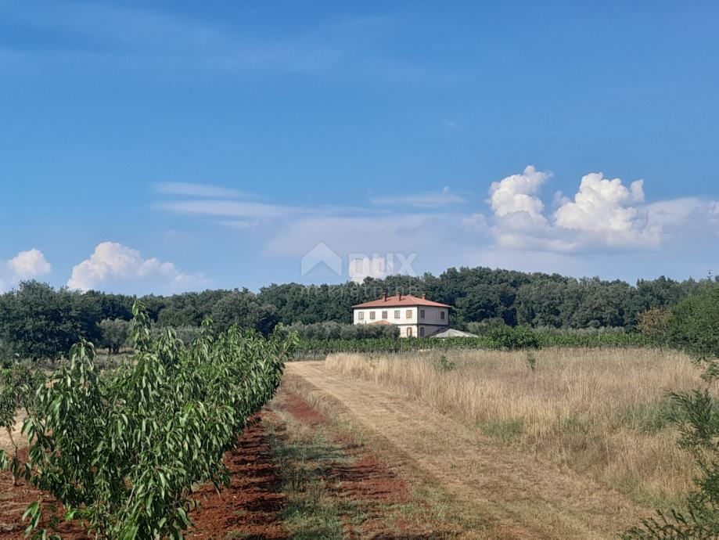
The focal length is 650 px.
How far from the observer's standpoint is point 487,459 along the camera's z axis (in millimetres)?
10977

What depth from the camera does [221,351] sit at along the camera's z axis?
9.80m

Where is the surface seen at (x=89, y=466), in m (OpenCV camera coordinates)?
(-2.17, 1.58, 5.20)

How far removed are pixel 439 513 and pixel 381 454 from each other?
154 inches

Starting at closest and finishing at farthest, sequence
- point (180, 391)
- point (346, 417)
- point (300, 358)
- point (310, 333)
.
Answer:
point (180, 391) → point (346, 417) → point (300, 358) → point (310, 333)

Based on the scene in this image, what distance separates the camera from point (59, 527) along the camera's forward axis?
716 cm

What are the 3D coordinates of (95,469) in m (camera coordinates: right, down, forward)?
(-2.16, 1.63, 5.29)

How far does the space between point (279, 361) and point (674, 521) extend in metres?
6.40

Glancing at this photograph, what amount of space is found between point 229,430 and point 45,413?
183cm

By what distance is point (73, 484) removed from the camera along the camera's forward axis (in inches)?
207

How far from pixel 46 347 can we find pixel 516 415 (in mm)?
42427

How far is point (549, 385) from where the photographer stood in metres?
17.5

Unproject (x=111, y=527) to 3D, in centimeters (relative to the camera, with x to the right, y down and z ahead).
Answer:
(-196, 203, 510)

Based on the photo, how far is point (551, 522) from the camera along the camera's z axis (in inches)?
295

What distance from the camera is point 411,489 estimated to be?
898cm

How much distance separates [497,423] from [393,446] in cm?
229

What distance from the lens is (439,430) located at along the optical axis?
13.9 metres

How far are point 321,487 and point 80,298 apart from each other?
47136 millimetres

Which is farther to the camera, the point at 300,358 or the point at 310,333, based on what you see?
the point at 310,333

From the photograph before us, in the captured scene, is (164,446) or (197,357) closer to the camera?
(164,446)

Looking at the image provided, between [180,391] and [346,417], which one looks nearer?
[180,391]

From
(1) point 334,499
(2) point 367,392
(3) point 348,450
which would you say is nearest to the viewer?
(1) point 334,499

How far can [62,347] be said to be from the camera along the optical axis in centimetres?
4706
